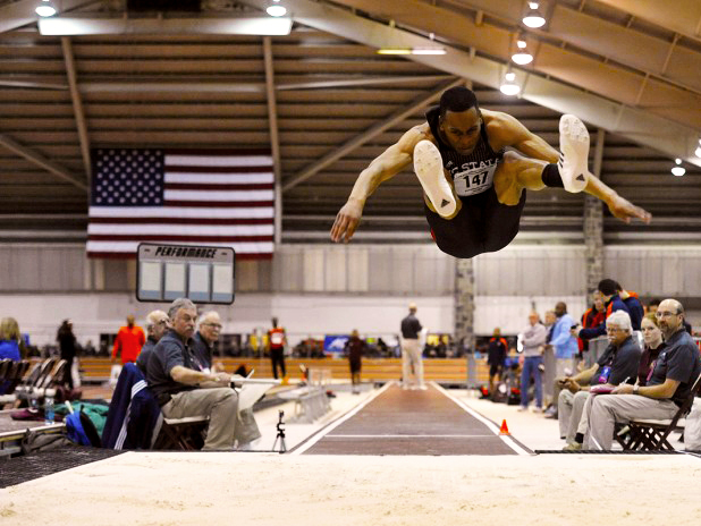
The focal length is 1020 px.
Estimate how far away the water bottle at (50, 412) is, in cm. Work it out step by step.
Endpoints: (50, 398), (50, 423)
True size ≈ 25.4 cm
Apparent size = 423 - 398 = 25 px
Depth = focal length * true size / apparent size = 1020 * 25.4 / 25 = 1036.3 cm
